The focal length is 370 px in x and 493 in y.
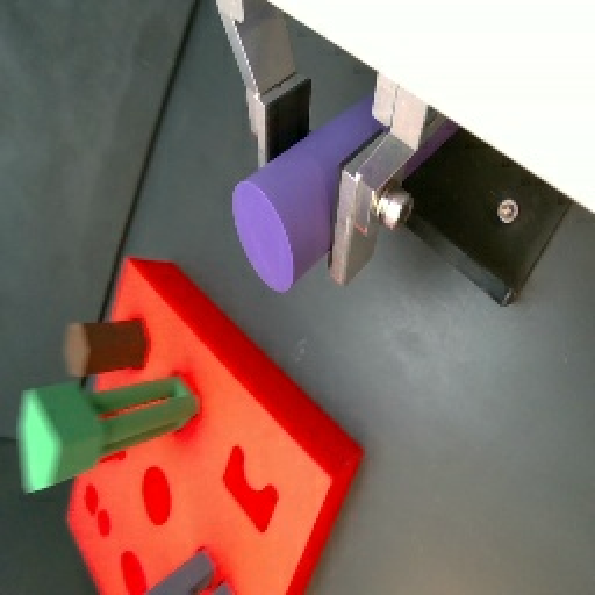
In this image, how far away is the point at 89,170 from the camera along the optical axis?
370 mm

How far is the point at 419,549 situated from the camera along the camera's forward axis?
0.231 m

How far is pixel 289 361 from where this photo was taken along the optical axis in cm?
28.5

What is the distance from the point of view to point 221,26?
0.326 metres

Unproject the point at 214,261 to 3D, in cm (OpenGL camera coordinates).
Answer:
(-6.8, 2.6, -33.0)

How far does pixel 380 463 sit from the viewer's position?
9.66 inches

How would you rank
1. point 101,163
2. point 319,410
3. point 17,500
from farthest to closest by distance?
1. point 17,500
2. point 101,163
3. point 319,410

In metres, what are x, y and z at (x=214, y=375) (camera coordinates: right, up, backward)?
(-0.054, -0.040, -0.260)

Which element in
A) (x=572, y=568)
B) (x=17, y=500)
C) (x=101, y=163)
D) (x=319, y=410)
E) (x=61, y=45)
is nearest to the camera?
(x=572, y=568)

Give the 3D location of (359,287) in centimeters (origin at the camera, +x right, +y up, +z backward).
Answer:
(4.8, 0.7, -25.4)

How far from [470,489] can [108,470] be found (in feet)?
1.005

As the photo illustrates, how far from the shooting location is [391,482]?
0.241 m

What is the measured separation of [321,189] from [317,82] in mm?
161

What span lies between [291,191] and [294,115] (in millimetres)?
34

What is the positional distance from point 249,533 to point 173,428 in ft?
0.250

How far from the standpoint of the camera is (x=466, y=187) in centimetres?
21.0

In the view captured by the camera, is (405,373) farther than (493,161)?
Yes

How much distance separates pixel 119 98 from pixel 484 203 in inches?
13.02

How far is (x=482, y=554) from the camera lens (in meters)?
0.211

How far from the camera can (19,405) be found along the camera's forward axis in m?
0.446

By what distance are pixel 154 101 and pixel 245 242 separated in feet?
0.871

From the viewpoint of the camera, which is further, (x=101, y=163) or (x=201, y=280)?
(x=101, y=163)

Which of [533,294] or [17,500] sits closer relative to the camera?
[533,294]
